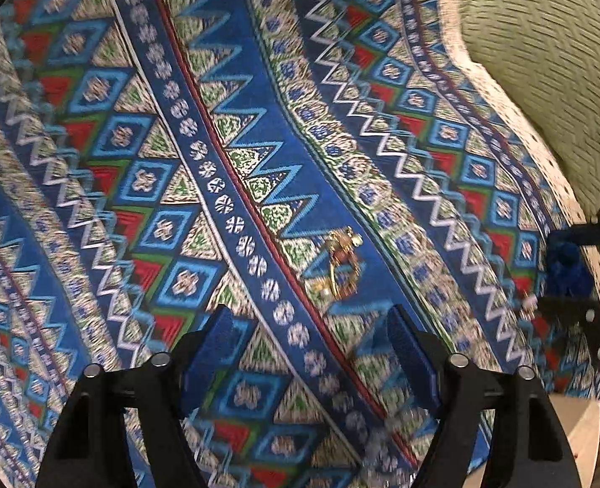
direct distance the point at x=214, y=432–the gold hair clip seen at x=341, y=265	122 millimeters
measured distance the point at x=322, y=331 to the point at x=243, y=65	167 millimeters
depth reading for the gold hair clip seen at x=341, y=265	137 millimeters
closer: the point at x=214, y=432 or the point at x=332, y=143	the point at x=214, y=432
